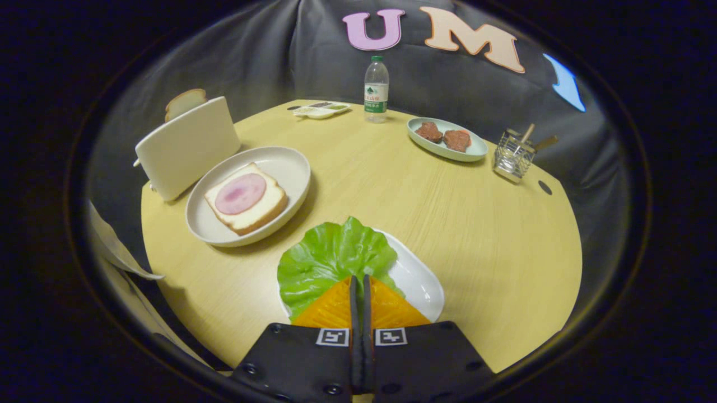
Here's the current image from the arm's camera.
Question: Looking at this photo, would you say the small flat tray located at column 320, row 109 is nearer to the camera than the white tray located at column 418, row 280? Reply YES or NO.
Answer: NO

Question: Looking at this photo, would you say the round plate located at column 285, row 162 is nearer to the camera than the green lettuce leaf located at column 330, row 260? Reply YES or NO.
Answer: NO

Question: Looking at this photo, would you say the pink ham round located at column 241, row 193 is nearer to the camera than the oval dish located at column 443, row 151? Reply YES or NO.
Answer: YES

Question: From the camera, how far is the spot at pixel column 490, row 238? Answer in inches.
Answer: I'd say 8.7in.

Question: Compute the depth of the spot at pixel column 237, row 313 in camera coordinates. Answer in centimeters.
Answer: Roughly 13.6cm.

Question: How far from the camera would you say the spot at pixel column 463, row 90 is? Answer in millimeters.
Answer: Roughly 446mm.

